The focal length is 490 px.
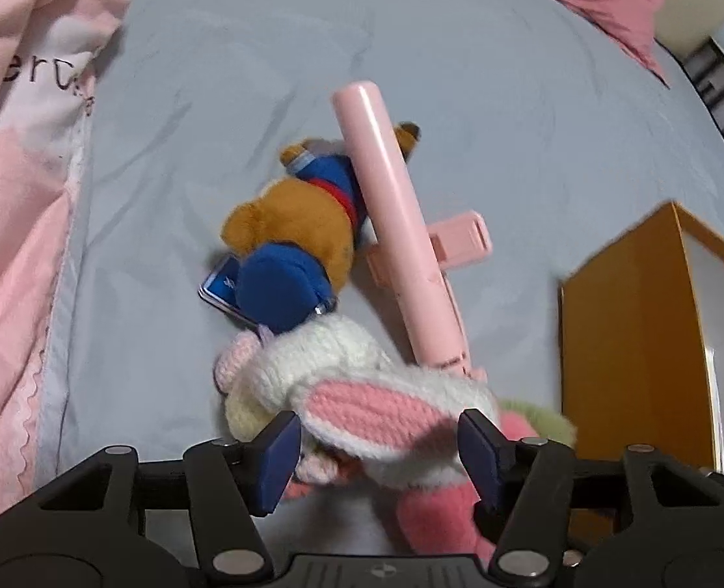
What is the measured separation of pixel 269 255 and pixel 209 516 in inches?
5.75

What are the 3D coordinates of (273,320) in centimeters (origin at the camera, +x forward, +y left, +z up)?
(22.9, 4.1, -1.2)

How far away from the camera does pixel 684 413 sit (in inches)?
8.02

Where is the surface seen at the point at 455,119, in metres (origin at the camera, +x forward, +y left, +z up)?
(0.411, -0.080, 0.154)

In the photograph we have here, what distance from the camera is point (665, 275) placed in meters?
0.248

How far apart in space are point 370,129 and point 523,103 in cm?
30.8

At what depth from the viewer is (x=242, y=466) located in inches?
4.34

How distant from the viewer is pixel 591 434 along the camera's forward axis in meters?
0.266

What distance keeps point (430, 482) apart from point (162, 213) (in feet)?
0.659

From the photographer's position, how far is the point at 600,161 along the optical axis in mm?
495

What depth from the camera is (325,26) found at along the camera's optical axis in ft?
1.344

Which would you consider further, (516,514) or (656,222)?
(656,222)

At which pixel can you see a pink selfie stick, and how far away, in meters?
(400, 236), 0.254 meters

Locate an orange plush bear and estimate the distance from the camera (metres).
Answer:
(296,236), 0.224 metres

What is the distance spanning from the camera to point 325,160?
0.258 metres

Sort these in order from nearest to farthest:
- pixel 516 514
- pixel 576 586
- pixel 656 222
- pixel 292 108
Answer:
pixel 576 586
pixel 516 514
pixel 656 222
pixel 292 108

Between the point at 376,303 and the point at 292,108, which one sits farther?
the point at 292,108

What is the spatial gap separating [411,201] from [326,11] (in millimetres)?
289

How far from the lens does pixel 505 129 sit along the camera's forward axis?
43.9 cm
